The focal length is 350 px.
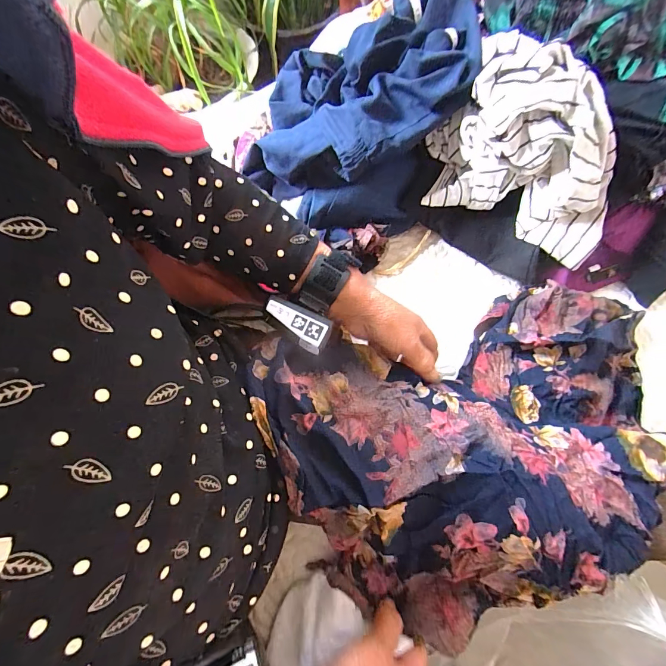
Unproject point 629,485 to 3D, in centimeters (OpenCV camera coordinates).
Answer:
(28.6, 14.7, 34.1)

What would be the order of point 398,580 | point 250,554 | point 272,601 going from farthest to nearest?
point 272,601 > point 398,580 > point 250,554

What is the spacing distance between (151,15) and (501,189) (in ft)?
2.551

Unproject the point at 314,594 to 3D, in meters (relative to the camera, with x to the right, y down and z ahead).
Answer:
(-0.019, 0.265, 0.359)

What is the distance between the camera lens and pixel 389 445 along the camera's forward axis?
318 millimetres

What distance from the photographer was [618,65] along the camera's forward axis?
385 millimetres

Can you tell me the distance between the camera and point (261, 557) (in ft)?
0.965

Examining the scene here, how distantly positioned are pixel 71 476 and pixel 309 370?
8.39 inches

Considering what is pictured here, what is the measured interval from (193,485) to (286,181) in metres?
0.396

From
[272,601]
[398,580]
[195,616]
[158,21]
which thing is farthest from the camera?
[158,21]

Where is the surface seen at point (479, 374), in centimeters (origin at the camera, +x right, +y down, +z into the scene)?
(18.2, 5.1, 43.8)

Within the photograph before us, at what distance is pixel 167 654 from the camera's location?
224mm

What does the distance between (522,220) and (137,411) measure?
1.553 feet

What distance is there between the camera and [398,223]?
1.719 feet

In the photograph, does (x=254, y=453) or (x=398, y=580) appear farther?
(x=398, y=580)

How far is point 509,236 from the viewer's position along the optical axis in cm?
48.0

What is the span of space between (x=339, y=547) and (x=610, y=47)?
0.584 meters

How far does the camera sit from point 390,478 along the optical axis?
29.8cm

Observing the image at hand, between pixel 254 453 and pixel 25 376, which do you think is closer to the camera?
pixel 25 376

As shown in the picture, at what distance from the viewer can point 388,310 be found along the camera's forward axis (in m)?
0.353

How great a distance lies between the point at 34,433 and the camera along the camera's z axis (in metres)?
0.146

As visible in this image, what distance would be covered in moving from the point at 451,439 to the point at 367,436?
73mm

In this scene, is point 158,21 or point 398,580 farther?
point 158,21
